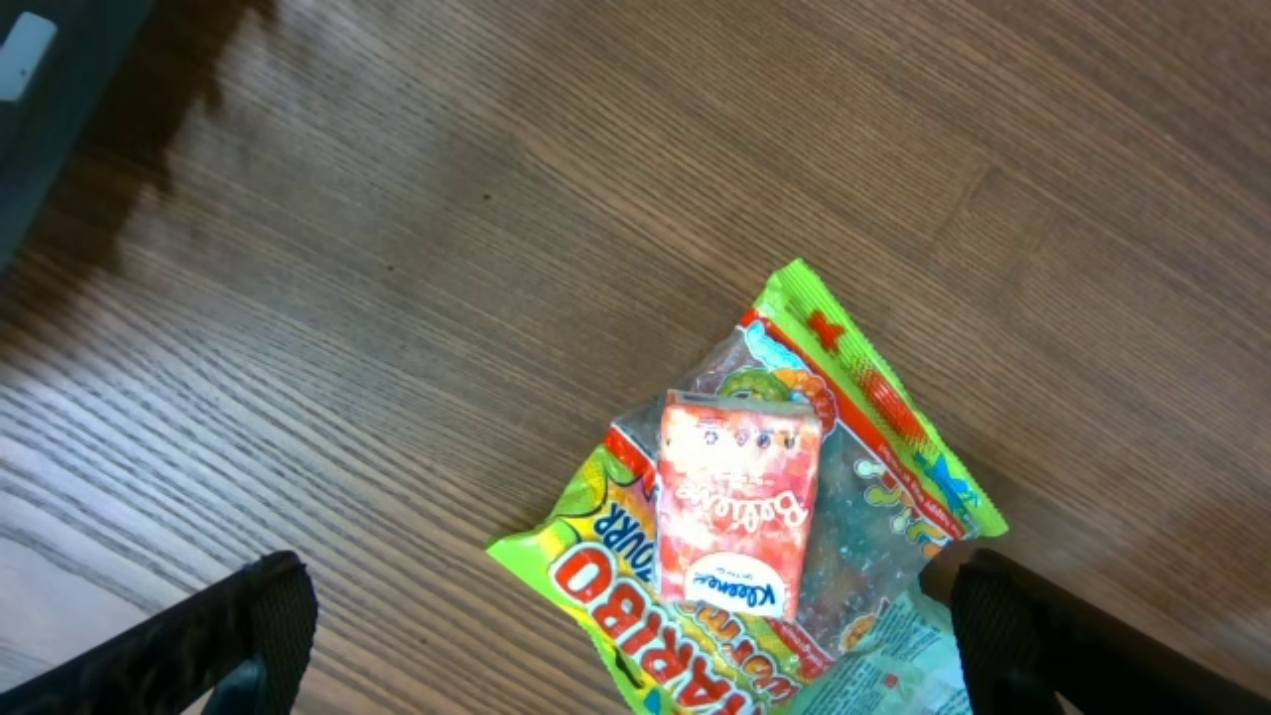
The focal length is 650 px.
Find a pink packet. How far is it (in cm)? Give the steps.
Location: (739, 453)
Endpoints: (724, 608), (744, 400)
Apparent size = √((744 - 724)² + (608 - 400)²) = 209 px
Real size ≈ 7.2 cm
Depth = focal length × real size / apparent size = 650 × 7.2 / 209 = 22.4 cm
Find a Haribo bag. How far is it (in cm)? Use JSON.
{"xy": [700, 658], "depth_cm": 24.9}
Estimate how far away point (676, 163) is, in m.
0.248
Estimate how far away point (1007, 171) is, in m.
0.258
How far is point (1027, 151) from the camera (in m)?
0.257
